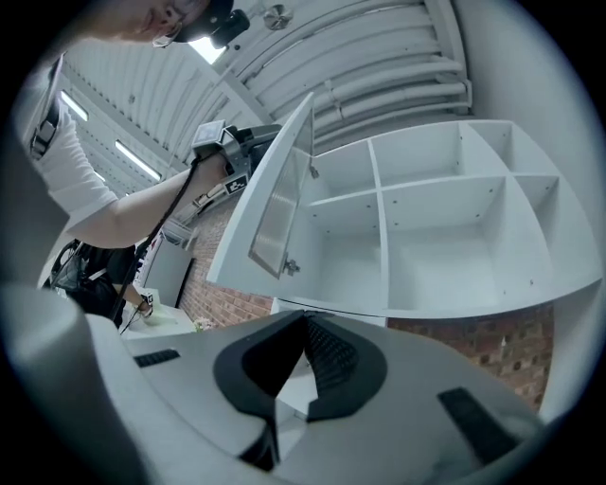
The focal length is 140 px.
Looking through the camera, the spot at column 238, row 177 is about 9.4 inches away.
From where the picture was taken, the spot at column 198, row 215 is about 119.2 inches away.
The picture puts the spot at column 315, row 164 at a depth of 26.2 inches.
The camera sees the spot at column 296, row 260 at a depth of 18.6 inches.
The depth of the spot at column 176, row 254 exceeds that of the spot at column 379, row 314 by 53.9 inches.
